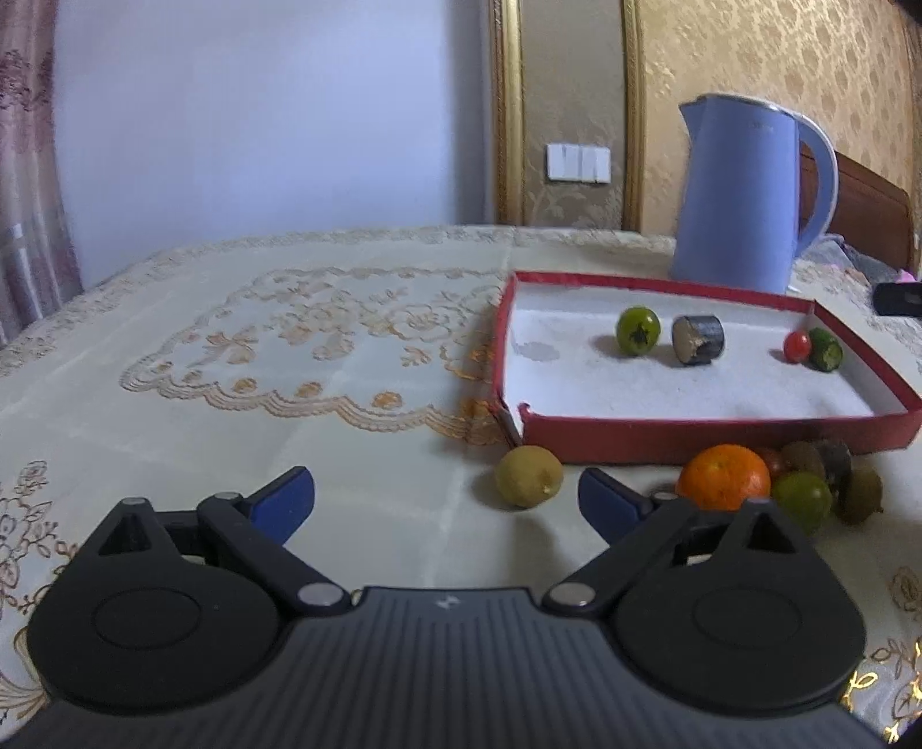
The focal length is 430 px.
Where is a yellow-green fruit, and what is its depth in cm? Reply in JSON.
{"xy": [529, 476], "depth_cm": 16.9}
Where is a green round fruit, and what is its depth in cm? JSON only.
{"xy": [637, 330], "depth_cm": 27.1}
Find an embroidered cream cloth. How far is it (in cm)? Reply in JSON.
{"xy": [260, 358], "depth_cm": 30.5}
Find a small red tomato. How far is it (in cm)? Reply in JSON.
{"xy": [797, 346], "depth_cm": 25.9}
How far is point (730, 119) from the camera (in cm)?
31.2
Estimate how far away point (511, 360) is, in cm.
28.1
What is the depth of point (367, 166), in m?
0.96
